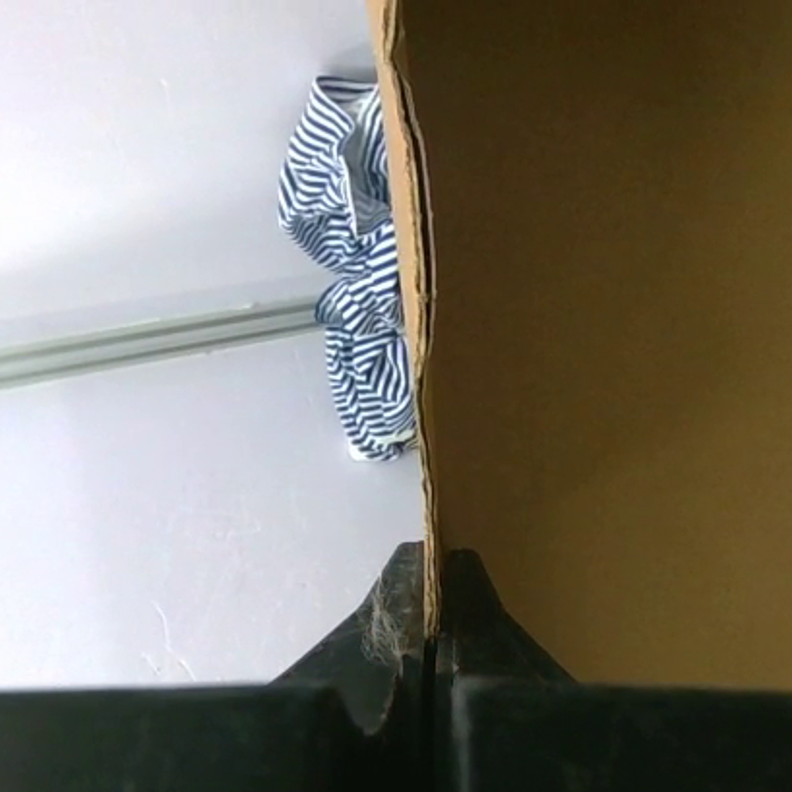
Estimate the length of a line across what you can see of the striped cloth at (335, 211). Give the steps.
Actual size ≈ 36.0 cm
Opposite edges: (321, 78), (362, 458)
Size in pixels = sqrt((362 - 321)^2 + (458 - 78)^2) = 382 px
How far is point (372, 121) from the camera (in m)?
0.585
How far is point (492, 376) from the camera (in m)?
0.144
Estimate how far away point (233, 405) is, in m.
0.817
